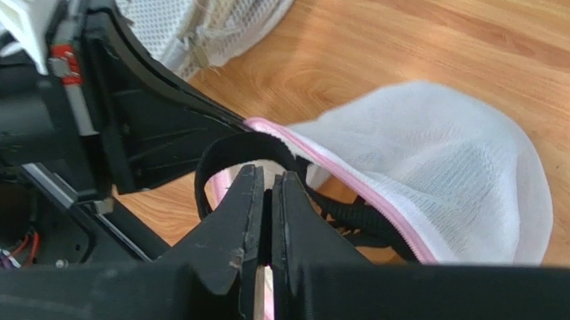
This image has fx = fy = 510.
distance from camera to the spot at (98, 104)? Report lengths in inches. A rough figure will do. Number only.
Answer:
9
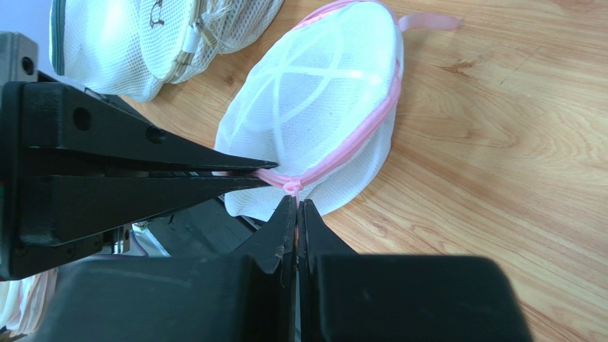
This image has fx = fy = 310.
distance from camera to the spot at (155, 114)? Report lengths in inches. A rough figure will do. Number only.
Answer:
19
